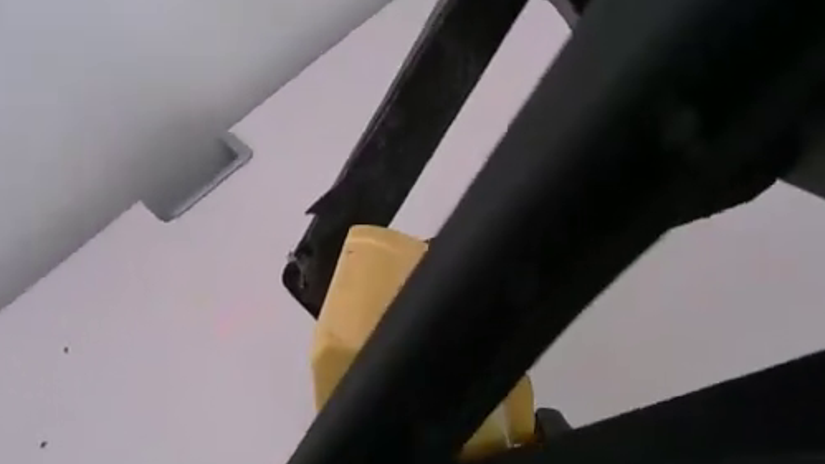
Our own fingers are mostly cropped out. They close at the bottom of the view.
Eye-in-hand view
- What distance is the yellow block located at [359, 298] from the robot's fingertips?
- The separation between the fingertips and the yellow block located at [359, 298] measures 0.039 meters.
